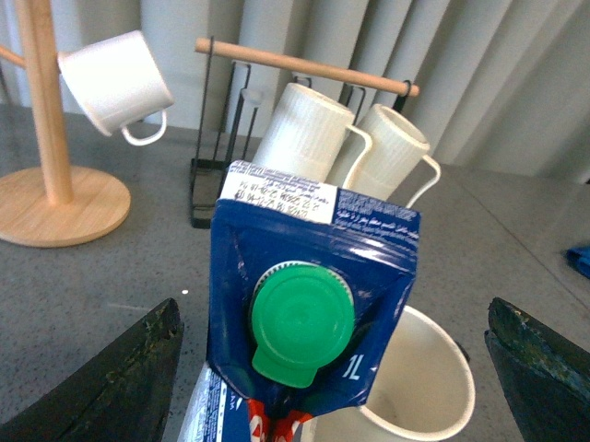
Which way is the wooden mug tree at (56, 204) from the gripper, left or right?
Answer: For the wooden mug tree at (56, 204), it's left.
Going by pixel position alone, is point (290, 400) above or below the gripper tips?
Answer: In the photo, point (290, 400) is below the gripper tips.
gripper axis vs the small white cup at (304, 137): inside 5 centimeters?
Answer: Yes
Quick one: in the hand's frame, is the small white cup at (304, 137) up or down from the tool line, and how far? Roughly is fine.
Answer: It's 3 centimeters down in the gripper's frame.
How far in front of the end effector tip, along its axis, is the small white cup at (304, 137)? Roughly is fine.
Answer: About 27 centimeters, forward only.
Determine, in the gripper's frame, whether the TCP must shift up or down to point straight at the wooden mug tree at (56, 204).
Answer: Move down.
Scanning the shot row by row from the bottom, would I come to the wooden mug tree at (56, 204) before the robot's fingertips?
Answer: No.
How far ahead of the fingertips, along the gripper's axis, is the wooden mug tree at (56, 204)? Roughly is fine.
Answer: Still 24 centimeters.
